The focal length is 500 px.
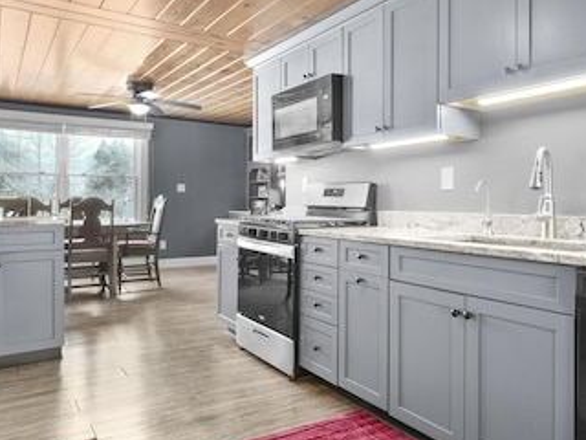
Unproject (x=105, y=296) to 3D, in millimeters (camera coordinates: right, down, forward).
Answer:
(-2009, 807, 5564)

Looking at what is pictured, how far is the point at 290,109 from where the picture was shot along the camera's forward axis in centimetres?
367

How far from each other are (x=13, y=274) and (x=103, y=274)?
8.06 feet

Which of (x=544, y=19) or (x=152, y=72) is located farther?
(x=152, y=72)

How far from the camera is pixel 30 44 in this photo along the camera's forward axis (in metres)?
4.17

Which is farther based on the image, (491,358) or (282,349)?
(282,349)

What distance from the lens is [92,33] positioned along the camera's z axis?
12.6ft

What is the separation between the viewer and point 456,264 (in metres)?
1.97

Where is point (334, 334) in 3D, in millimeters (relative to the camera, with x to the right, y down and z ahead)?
(229, 605, 2694)

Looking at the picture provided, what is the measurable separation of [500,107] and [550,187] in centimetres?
52

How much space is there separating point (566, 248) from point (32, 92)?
6182 millimetres

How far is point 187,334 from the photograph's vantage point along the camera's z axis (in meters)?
3.99

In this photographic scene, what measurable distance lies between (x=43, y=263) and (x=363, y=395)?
225 cm

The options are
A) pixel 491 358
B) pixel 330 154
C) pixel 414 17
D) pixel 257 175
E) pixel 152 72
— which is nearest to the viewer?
pixel 491 358

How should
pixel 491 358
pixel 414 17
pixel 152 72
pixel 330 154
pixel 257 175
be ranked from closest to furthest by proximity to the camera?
pixel 491 358, pixel 414 17, pixel 330 154, pixel 152 72, pixel 257 175

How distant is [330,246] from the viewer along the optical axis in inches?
107

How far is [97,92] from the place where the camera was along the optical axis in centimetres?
598

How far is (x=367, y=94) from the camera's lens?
307cm

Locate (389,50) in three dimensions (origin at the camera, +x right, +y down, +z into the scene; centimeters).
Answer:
(57, -100, 288)

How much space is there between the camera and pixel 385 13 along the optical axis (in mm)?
2887

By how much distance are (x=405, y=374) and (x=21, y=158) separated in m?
6.35

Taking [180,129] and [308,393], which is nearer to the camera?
[308,393]

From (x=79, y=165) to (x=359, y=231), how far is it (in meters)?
5.61
